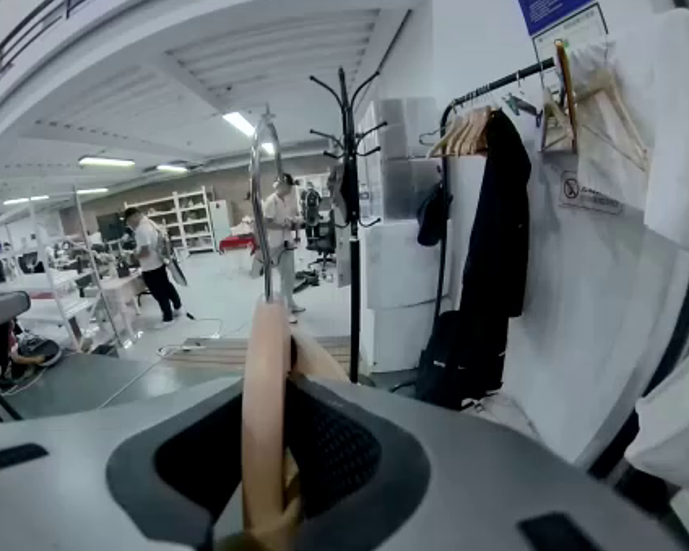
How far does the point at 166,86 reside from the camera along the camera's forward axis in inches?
68.66

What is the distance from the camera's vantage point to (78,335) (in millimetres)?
1710

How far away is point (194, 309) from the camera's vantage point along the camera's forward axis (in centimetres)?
309.7

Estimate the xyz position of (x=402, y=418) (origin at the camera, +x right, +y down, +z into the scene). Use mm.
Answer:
(19, 43, 73)

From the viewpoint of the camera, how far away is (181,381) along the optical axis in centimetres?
156.5

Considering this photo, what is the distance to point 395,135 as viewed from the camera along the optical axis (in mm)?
1221

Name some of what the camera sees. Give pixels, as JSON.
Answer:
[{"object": "shiny metal hook", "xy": [264, 200]}, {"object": "smooth pale wooden hanger", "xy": [265, 371]}]

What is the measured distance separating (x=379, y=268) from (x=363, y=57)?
238.1 cm

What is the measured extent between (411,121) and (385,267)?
80.8 cm

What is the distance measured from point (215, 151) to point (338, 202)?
16.904 feet

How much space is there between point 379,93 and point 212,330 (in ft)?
10.754

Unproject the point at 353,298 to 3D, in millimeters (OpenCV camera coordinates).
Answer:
(46, 115, 1263)

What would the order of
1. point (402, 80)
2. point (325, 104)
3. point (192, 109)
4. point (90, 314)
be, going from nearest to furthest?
point (402, 80), point (90, 314), point (192, 109), point (325, 104)

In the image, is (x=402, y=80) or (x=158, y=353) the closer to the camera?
(x=402, y=80)

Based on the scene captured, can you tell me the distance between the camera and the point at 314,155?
5.182 meters

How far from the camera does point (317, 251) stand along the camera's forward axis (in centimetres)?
454.0

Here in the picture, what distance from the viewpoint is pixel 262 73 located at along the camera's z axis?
6.934 ft

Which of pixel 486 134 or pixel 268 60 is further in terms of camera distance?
pixel 268 60
